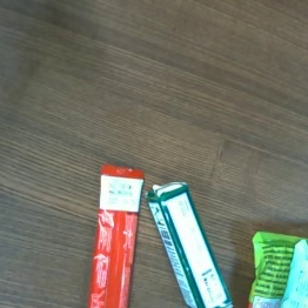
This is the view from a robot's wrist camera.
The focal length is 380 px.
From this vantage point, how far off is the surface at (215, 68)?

13.1 in.

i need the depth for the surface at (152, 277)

11.8 in.

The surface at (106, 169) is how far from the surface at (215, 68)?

5.2 in.

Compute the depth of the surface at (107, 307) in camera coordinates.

11.0 in.

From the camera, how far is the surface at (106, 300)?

11.0 in.

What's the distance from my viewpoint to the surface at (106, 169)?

11.5 in.

